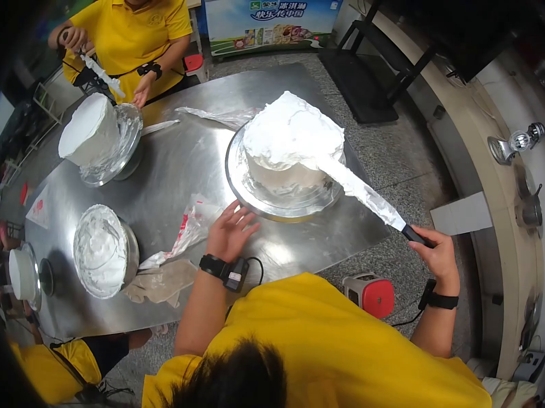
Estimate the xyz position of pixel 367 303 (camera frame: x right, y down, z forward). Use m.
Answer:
(0.524, 0.572, 1.001)

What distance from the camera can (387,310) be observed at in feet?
3.181

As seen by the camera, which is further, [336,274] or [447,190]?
[447,190]

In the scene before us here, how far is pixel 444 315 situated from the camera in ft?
0.759

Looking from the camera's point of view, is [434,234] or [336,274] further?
[336,274]

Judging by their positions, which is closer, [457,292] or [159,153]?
[457,292]

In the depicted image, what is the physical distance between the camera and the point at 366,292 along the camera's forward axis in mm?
1005

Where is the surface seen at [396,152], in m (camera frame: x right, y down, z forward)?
(1.018, -0.439, 1.488)

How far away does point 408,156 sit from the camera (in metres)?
1.476

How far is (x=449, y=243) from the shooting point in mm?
265

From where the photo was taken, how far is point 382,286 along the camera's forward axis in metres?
0.982

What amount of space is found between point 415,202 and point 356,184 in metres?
1.450

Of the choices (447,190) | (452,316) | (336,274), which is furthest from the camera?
(447,190)

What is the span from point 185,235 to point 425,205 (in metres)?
1.710

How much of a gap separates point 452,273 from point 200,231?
578 millimetres

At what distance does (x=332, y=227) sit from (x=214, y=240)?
34.3 centimetres

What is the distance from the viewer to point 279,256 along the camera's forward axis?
0.560 meters

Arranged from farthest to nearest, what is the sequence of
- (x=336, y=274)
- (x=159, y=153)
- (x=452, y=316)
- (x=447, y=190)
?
(x=447, y=190)
(x=336, y=274)
(x=159, y=153)
(x=452, y=316)

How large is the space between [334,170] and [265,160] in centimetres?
12.3

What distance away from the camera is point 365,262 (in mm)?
1287

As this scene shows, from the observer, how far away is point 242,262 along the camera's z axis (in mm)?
399

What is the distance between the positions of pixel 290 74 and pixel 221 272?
74.2cm

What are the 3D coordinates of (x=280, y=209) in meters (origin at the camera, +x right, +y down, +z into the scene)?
(0.017, 0.012, 0.452)
